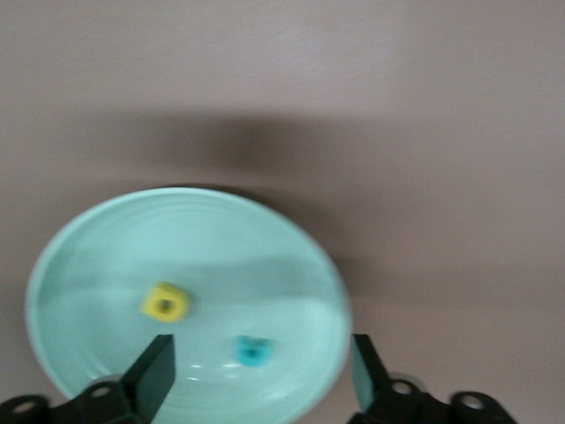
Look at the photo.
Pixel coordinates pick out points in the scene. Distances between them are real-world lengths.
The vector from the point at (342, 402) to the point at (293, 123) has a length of 22.4 centimetres.
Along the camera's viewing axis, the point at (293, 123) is 20.2 centimetres out.
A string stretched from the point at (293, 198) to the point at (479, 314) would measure 16.8 centimetres.
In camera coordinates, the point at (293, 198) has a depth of 21.7 centimetres.
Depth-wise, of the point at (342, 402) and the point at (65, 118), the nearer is the point at (65, 118).
